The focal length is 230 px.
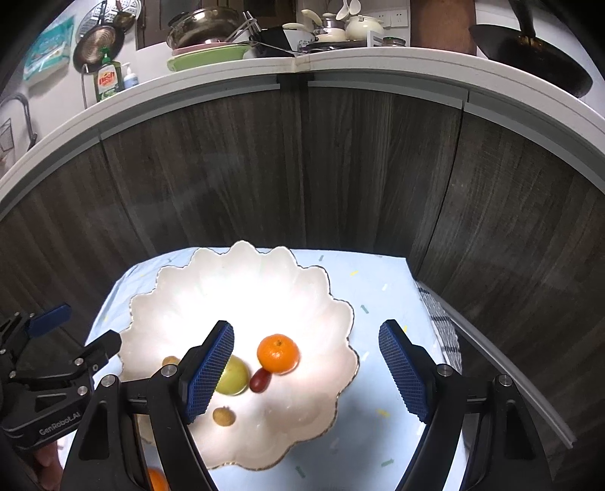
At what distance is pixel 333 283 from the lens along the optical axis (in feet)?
1.136

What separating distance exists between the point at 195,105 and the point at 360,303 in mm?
463

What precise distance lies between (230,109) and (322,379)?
49.4 centimetres

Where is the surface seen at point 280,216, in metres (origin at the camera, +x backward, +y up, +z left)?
(-0.635, 0.122, 0.068)

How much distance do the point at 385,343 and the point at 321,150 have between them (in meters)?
0.471

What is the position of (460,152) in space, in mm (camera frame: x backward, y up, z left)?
(-229, 140, -201)

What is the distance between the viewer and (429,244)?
0.345m

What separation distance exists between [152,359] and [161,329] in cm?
4.5

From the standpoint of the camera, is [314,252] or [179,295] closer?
[179,295]

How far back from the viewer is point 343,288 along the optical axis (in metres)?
0.339

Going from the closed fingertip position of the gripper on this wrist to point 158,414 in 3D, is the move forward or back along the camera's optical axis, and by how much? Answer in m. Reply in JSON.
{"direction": "back", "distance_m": 0.080}

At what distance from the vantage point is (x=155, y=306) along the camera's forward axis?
0.266m

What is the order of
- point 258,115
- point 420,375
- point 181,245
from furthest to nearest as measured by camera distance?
point 181,245 > point 258,115 > point 420,375

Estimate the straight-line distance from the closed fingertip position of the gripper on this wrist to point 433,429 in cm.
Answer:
9.1

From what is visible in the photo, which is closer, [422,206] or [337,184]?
[422,206]

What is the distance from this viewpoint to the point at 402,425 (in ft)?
0.625

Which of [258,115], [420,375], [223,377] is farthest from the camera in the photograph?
[258,115]

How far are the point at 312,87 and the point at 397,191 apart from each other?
0.954 feet

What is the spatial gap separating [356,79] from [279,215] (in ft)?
1.342

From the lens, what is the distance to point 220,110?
1.234 ft

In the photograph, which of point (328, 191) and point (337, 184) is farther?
point (328, 191)

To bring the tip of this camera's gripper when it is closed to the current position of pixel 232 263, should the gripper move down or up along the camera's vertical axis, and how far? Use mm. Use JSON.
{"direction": "up", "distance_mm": 32}

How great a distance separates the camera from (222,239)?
568 mm

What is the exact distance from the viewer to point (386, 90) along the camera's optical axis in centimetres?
27.0

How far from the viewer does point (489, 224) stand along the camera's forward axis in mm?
235

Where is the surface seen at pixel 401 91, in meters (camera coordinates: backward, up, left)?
(-0.252, 0.246, -0.139)

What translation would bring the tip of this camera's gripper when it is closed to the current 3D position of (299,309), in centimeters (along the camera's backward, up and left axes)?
(-16.1, -2.5, 0.9)
